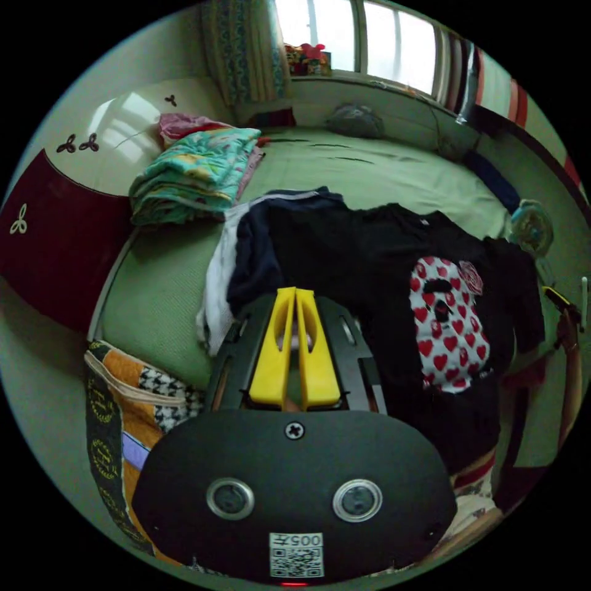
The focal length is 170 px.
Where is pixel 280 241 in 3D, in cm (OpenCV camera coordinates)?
(-3.0, -9.9, 28.5)

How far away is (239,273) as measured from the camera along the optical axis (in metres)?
0.229

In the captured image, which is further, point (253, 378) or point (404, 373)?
point (404, 373)

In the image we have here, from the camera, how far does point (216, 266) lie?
301 millimetres

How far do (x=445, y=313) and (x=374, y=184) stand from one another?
478mm

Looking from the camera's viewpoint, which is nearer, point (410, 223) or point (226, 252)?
point (226, 252)

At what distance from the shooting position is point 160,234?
0.434 m

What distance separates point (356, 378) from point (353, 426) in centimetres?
2.3

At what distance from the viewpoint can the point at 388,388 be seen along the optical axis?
0.259 m

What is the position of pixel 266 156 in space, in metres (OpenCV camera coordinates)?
(-0.153, -0.690, 0.655)

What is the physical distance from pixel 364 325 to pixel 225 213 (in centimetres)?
42.2

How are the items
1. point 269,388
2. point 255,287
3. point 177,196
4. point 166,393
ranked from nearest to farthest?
1. point 269,388
2. point 255,287
3. point 166,393
4. point 177,196

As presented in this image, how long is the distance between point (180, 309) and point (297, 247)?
27.8cm

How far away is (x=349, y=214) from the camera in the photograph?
0.349 meters

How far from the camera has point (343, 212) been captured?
342 millimetres

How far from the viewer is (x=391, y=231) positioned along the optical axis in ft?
1.261

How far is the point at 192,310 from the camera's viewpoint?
1.057 ft

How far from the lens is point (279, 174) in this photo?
55.4 cm

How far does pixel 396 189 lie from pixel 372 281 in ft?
1.451

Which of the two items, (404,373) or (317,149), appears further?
(317,149)

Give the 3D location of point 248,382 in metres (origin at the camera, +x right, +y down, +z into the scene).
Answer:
(-0.021, 0.034, 0.066)

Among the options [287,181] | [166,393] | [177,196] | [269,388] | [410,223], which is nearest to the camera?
[269,388]

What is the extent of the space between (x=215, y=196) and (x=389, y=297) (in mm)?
489
